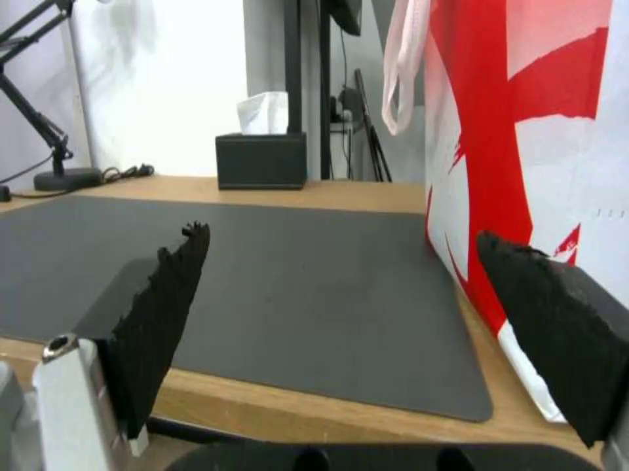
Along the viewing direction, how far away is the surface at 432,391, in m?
0.220
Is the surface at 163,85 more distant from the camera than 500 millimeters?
Yes.
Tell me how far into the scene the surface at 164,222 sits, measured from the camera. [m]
0.551
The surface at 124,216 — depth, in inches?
23.0
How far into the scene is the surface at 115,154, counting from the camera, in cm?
98.4
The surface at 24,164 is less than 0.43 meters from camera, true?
No.
